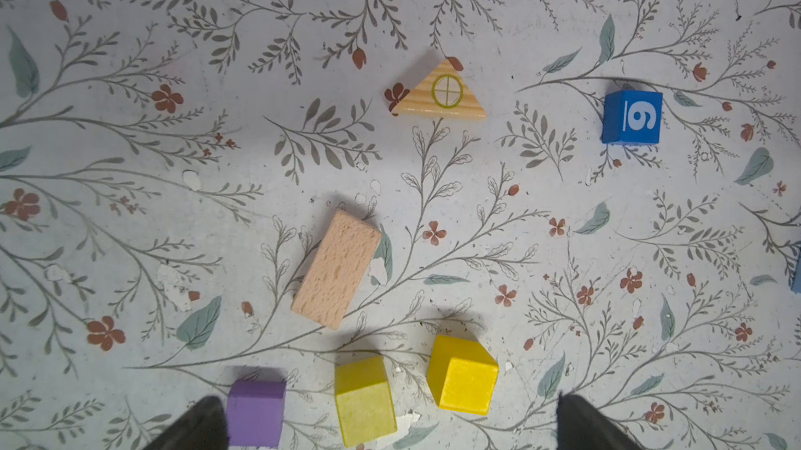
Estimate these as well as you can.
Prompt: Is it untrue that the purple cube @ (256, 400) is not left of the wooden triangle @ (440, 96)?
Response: Yes.

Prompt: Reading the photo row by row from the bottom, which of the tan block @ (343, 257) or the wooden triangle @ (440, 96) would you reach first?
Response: The tan block.

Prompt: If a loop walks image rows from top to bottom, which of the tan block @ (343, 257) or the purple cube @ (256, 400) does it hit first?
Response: The tan block.

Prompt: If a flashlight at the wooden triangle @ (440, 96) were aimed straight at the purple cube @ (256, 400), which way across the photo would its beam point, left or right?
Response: Left.

